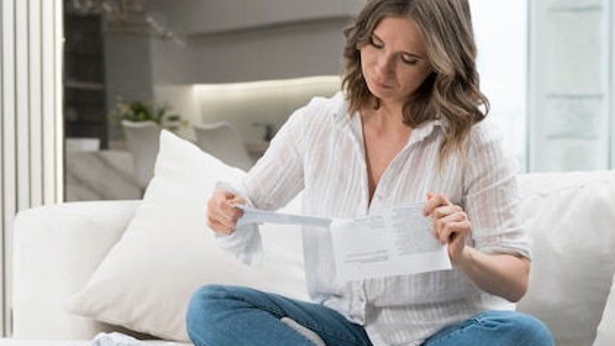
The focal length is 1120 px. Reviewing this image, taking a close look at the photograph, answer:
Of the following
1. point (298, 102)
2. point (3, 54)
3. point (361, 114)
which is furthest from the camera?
point (298, 102)

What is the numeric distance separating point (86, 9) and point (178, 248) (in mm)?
1745

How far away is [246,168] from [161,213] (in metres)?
1.84

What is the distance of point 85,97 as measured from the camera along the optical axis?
3.80 meters

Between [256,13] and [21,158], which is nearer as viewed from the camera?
[21,158]

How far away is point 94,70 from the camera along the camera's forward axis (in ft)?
12.6

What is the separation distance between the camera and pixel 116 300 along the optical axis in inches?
88.0

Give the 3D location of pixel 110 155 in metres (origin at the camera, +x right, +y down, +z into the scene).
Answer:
(-0.68, -0.06, 3.86)

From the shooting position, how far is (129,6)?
3.91 meters

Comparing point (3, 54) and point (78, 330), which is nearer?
point (78, 330)

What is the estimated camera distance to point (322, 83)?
4.23 metres

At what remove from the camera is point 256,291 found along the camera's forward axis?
2.00m

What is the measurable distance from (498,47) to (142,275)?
341cm

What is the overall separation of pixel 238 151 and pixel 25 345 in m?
2.15

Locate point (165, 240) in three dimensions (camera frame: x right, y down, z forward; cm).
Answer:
(-29, 14, 229)

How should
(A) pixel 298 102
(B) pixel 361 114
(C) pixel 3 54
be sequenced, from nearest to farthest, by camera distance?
1. (B) pixel 361 114
2. (C) pixel 3 54
3. (A) pixel 298 102

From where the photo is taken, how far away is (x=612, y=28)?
19.4 ft

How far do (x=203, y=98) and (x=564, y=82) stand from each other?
91.5 inches

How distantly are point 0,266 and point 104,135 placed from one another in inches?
23.6

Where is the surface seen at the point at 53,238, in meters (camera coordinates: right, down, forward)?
(-0.54, 0.14, 2.38)

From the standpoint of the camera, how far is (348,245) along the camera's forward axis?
5.83 ft

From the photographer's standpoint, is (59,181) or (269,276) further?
(59,181)

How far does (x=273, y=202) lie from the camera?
2.12m
